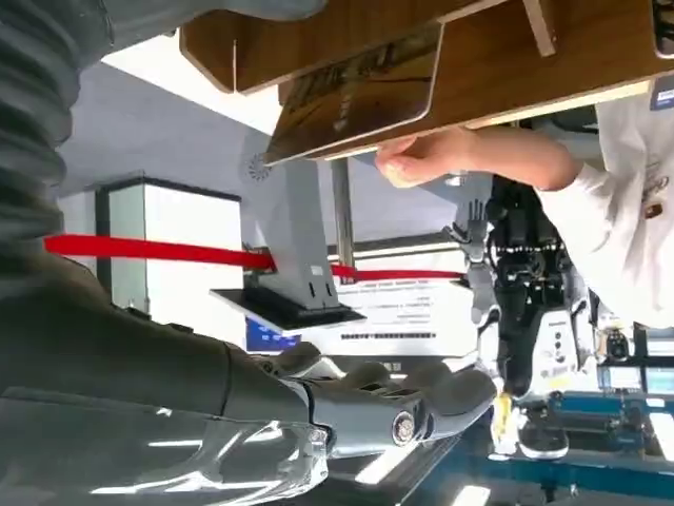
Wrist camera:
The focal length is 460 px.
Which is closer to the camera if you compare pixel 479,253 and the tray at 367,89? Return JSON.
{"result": "tray at 367,89"}
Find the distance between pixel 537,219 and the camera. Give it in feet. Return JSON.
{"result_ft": 6.5}
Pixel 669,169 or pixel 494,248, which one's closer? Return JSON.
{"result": "pixel 669,169"}
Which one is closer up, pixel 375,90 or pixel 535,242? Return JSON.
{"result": "pixel 375,90"}
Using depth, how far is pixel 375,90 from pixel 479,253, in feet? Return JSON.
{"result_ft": 6.2}
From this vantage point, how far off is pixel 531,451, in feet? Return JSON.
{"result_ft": 6.3}
